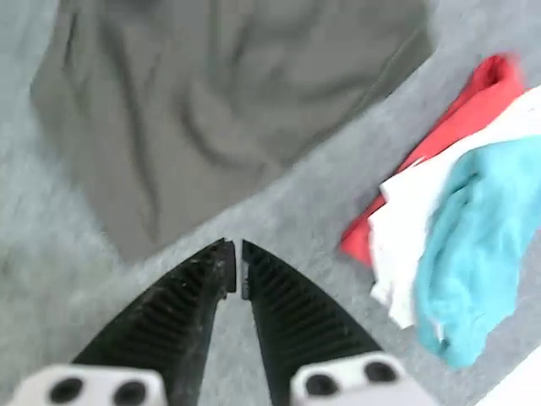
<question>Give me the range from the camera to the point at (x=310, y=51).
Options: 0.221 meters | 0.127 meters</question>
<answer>0.221 meters</answer>
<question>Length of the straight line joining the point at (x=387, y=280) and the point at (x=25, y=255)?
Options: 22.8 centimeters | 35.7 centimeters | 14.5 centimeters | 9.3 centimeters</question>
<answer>22.8 centimeters</answer>
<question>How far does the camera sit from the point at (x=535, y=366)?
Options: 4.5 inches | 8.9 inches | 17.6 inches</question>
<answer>17.6 inches</answer>
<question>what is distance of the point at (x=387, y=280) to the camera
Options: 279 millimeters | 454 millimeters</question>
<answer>279 millimeters</answer>
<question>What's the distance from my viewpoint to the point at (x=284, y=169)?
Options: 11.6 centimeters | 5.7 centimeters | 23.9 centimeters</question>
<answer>23.9 centimeters</answer>
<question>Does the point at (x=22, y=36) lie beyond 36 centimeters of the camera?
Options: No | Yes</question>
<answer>No</answer>
